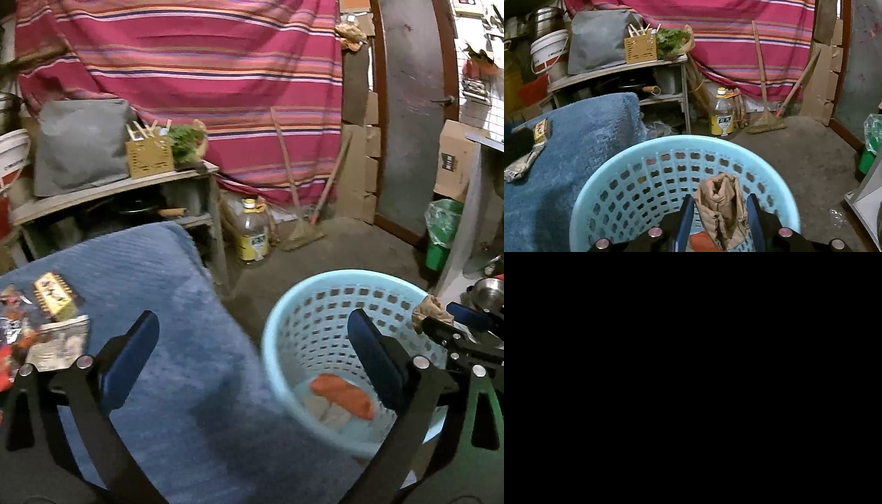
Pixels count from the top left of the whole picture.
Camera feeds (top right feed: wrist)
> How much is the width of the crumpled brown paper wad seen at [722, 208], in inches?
~1.2 inches
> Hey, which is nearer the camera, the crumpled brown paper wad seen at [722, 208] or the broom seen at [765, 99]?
the crumpled brown paper wad
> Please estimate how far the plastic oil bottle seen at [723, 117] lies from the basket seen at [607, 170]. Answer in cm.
~92.0 centimeters
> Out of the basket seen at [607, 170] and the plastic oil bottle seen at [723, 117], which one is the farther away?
the plastic oil bottle
